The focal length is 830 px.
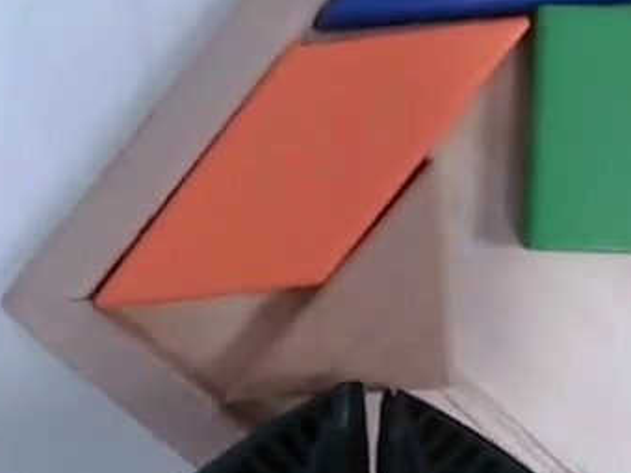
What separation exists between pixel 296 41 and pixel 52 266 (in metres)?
0.05

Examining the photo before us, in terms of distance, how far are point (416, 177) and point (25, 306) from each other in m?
0.06

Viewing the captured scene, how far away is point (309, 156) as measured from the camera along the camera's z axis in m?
0.13

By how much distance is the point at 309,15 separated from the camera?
128mm

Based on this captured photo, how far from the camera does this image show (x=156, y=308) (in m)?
0.13

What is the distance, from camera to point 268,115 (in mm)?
127

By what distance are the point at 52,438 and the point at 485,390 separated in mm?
69

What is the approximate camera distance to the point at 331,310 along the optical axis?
5.07 inches

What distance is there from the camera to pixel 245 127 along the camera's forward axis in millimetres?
128

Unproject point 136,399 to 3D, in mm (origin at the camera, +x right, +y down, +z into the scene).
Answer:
(-28, 25, 132)

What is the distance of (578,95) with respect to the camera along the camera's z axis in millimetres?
119

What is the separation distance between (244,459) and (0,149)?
65 mm

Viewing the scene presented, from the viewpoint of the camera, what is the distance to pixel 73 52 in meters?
0.14

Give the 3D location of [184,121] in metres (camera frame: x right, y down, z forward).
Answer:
(-0.019, -0.017, 0.131)

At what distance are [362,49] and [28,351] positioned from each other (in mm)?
70

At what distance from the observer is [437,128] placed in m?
0.12

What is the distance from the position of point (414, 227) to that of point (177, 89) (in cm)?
4.1

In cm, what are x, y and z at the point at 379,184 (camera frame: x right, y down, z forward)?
(1.0, -0.8, 12.5)
